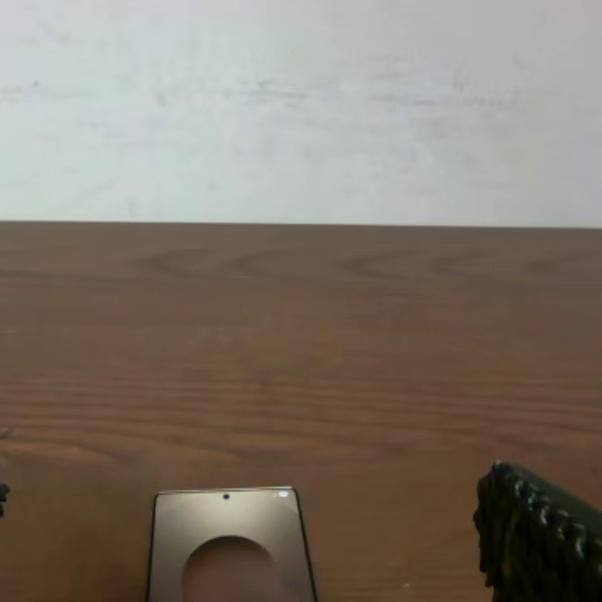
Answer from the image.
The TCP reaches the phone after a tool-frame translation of 0 centimeters to the left, 15 centimeters down and 11 centimeters forward.
